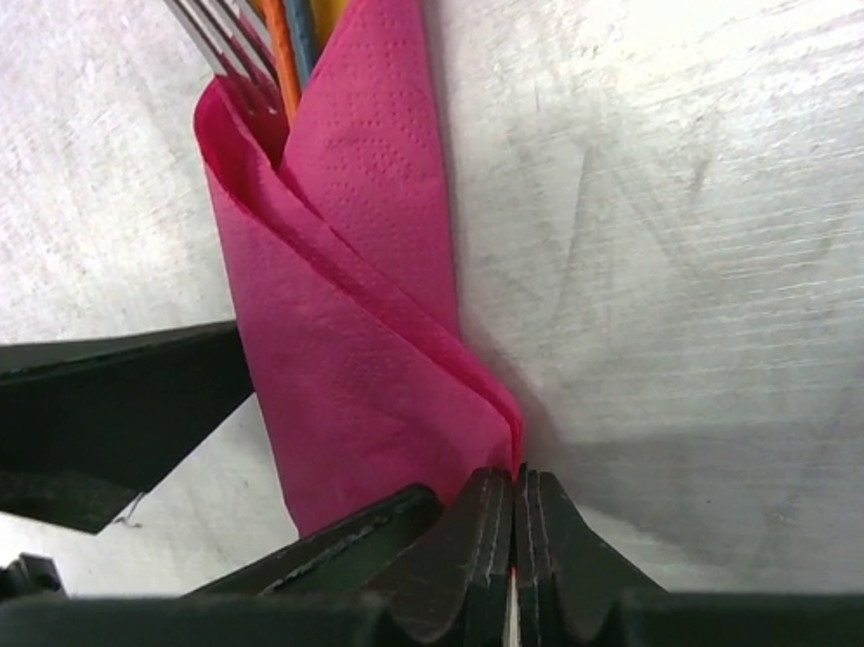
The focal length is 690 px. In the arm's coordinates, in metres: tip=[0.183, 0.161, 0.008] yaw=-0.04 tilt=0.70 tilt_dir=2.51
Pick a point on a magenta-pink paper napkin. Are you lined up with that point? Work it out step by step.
Magenta-pink paper napkin: pixel (375, 399)
Spot straight below the gripper: (528, 455)
Error right in the image ≈ -0.031 m
Error up in the image ≈ 0.013 m
Image right, in the arm's axes = (cos(yaw), sin(yaw)) = (cos(-0.04), sin(-0.04)) = (0.999, -0.040)
Image up, in the arm's axes = (-sin(yaw), cos(yaw)) = (0.040, 0.999)
Move = error right × image right + error up × image up = -0.031 × (0.999, -0.040) + 0.013 × (0.040, 0.999) = (-0.030, 0.014) m
New position = tip + move = (0.183, 0.161) + (-0.030, 0.014) = (0.153, 0.175) m
Length of the move = √((-0.030)² + 0.014²) = 0.033 m
Lined up (within 0.02 m)? 0.033 ≥ 0.02, so no
